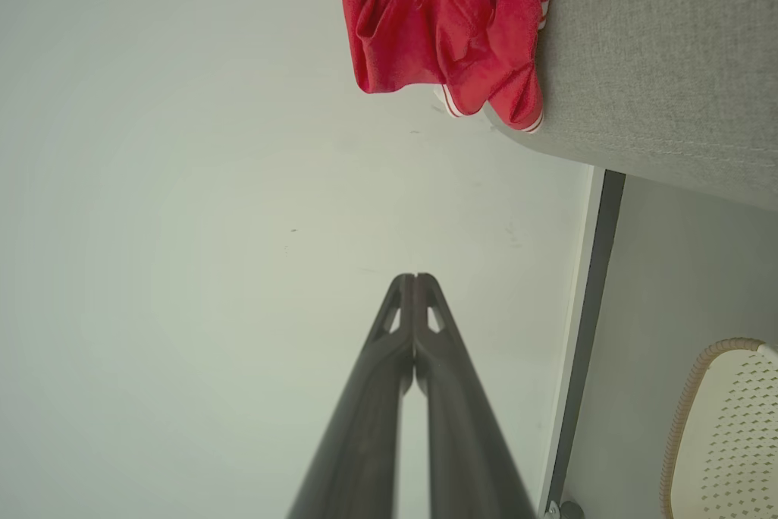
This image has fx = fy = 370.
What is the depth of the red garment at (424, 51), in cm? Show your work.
True span ≈ 12.1 cm
Edges: (351, 51), (534, 51)
Apparent span = 534 - 351 = 183 px
Distance = focal length × true span / apparent span = 370 × 12.1 / 183 = 24.5 cm
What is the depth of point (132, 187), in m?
0.562
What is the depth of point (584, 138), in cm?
25.7
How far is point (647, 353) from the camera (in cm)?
64.6
